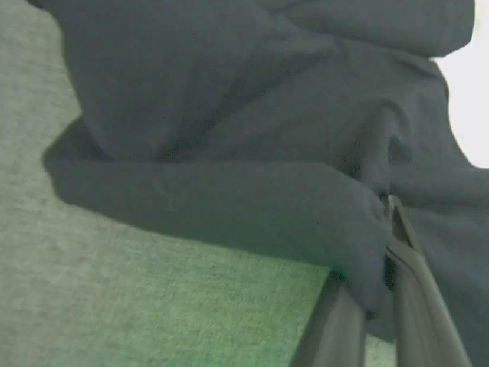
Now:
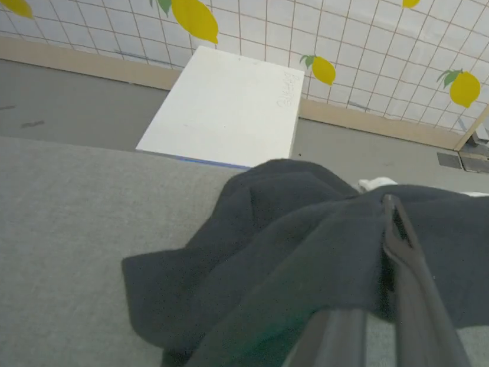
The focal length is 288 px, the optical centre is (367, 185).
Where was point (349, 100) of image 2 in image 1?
out of view
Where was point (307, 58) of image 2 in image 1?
out of view
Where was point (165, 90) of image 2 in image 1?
out of view
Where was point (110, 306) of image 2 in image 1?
out of view
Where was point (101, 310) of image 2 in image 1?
out of view
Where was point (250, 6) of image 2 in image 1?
out of view
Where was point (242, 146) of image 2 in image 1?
out of view
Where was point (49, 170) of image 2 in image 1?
out of view
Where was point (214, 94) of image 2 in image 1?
out of view
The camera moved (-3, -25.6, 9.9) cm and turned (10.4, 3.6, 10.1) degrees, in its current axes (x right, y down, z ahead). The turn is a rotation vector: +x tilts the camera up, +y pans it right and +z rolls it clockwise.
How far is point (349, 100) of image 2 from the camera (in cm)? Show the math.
Match in image 1: out of view, so can't triangulate
Depth ≈ 70.9 cm
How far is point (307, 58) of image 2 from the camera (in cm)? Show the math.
Match in image 1: out of view, so can't triangulate
Depth ≈ 61.7 cm
